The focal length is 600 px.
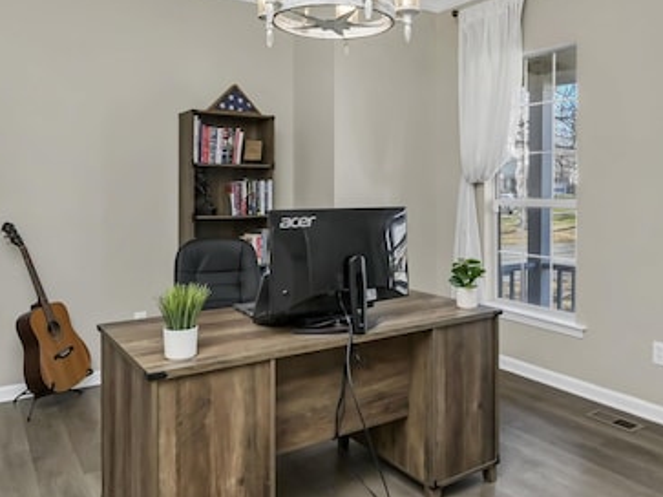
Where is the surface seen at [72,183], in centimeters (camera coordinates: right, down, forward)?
(-164, -42, 395)

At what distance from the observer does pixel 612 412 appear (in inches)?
136

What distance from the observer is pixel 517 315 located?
13.7 ft

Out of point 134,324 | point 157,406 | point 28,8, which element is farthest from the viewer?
point 28,8

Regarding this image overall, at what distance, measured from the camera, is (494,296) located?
447 cm

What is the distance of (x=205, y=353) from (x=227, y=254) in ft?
4.10

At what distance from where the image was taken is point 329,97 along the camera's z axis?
4.24m

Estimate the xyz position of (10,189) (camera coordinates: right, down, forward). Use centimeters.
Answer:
(-193, -37, 378)

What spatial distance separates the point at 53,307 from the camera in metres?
3.81

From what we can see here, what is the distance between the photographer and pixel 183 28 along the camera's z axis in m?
4.19

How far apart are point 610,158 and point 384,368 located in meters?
1.97

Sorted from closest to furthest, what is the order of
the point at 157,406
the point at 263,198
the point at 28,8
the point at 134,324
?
the point at 157,406
the point at 134,324
the point at 28,8
the point at 263,198

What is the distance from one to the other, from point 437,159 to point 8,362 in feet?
10.7

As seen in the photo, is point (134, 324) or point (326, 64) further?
point (326, 64)

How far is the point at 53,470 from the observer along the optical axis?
296cm

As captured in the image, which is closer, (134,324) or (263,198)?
(134,324)

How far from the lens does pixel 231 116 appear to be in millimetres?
4223

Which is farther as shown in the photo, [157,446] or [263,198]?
[263,198]

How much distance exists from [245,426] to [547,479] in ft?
4.89

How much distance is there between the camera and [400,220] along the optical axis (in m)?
2.50

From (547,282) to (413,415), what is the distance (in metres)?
1.93

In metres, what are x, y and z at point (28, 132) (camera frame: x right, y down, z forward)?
(-1.84, -0.72, 3.79)

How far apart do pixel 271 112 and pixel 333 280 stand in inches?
103
